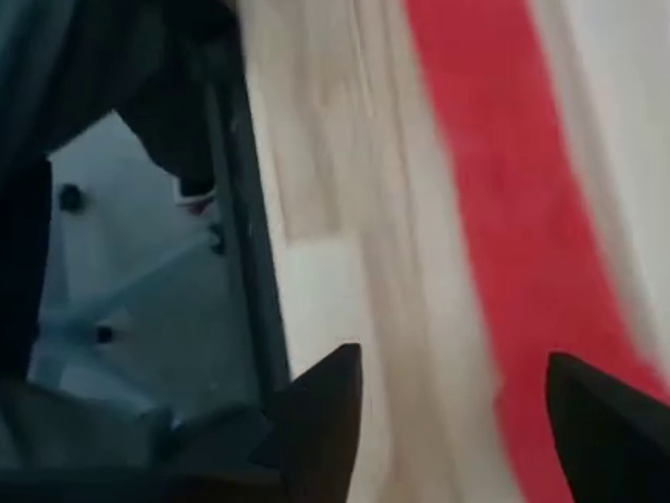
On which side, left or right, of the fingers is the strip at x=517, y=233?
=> Going by the photo, right.
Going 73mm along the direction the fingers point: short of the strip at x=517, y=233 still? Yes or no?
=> yes
